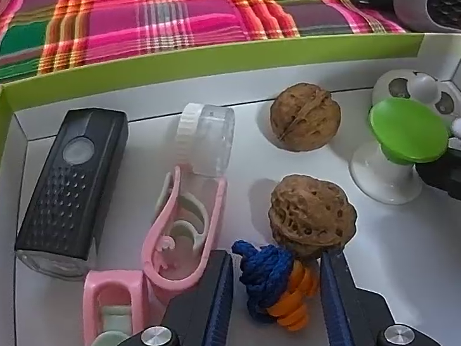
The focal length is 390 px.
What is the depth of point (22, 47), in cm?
20.5
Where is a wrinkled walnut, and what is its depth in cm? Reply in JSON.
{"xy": [310, 215], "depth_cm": 12.1}
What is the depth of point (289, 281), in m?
0.116
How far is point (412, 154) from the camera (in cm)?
13.6
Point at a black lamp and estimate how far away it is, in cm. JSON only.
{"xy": [73, 187], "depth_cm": 11.9}
